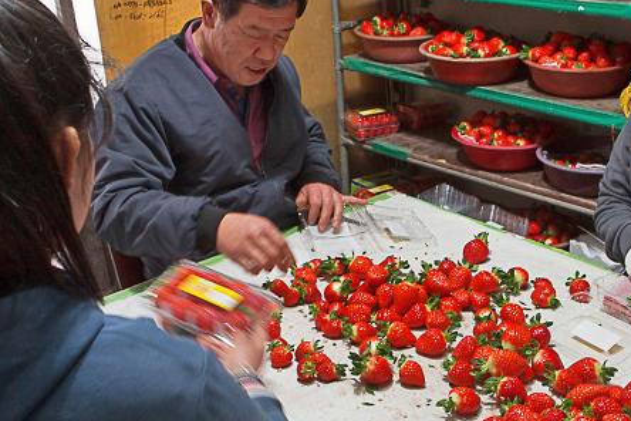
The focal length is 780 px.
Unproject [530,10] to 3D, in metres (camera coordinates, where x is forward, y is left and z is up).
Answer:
(3.95, -1.09, 1.01)

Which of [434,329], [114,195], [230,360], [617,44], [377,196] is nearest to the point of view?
[230,360]

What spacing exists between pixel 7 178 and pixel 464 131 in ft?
10.5

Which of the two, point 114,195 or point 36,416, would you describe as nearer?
point 36,416

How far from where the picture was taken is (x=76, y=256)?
0.80m

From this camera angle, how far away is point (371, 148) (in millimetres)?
4183

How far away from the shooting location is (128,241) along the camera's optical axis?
7.14ft

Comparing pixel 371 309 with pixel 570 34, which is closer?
pixel 371 309

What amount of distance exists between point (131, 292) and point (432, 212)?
3.20 ft

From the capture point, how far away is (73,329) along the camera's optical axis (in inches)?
29.6

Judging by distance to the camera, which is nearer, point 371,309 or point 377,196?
point 371,309

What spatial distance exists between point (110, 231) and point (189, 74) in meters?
0.50

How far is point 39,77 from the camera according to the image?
0.74 m

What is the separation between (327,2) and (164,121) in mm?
2228

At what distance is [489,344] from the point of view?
5.50 feet

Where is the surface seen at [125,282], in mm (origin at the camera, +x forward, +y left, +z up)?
(2500, 609, -231)

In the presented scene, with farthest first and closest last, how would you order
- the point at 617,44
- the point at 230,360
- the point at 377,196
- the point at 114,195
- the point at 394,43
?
the point at 394,43 > the point at 617,44 > the point at 377,196 > the point at 114,195 > the point at 230,360

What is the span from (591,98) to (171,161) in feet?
6.15

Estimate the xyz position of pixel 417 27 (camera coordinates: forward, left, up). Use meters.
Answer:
(4.00, -0.52, 0.93)

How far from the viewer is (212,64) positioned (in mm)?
2286

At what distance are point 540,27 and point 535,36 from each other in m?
0.06

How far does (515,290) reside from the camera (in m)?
1.95

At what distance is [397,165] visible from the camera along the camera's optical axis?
469cm
